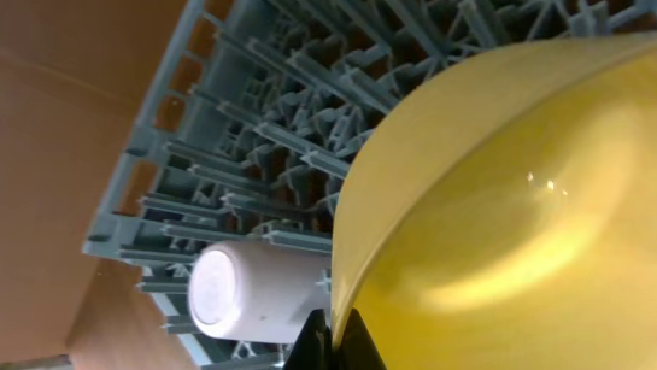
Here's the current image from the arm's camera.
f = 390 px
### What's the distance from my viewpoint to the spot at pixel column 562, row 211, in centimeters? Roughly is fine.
15 centimeters

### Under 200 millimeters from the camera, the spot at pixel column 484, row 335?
Yes

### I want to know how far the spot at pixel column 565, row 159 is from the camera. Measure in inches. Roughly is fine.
6 inches

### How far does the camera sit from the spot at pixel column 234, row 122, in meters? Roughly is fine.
0.41 meters

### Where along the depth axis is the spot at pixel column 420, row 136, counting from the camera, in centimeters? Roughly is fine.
9 centimeters

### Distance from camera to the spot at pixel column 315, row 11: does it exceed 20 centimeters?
Yes

